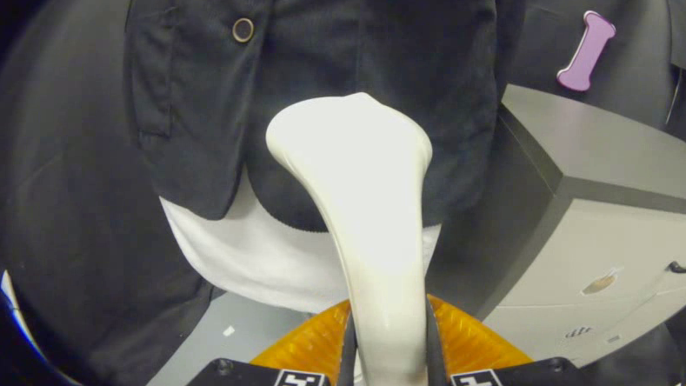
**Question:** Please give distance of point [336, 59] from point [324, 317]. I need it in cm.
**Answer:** 18

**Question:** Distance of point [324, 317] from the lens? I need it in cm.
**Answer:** 12

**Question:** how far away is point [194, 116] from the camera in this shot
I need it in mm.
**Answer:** 213

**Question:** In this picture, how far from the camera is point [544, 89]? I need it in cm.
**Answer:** 52

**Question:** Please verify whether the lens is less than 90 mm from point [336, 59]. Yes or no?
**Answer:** No

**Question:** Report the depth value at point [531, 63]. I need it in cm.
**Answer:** 48

